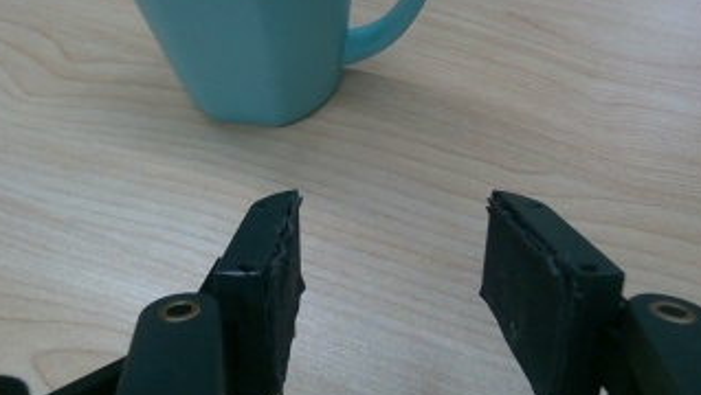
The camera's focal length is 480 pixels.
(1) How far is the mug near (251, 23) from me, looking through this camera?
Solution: 6.1 inches
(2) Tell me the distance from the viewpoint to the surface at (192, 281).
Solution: 6.4 inches
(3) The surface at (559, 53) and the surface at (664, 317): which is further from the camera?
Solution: the surface at (559, 53)
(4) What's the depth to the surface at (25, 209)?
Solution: 7.1 inches
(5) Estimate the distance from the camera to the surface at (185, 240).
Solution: 6.8 inches
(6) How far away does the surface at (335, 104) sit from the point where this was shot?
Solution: 8.2 inches
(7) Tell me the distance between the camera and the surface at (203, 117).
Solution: 8.1 inches
